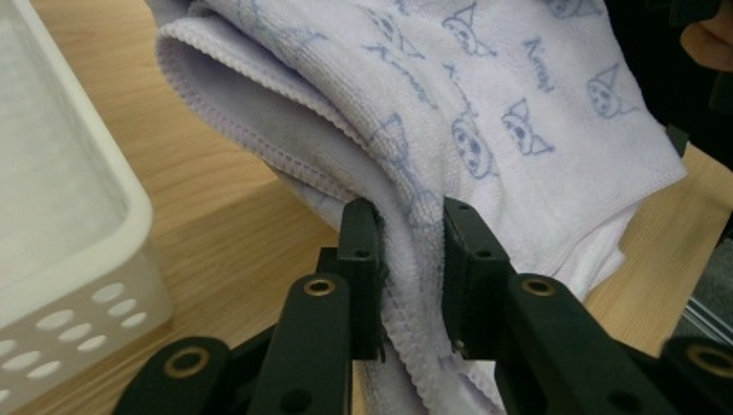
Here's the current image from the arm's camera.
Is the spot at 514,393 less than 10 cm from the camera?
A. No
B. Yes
B
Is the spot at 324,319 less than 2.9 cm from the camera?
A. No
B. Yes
A
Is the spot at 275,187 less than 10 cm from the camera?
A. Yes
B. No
B
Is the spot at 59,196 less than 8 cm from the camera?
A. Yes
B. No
B
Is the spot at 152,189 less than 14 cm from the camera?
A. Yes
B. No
B
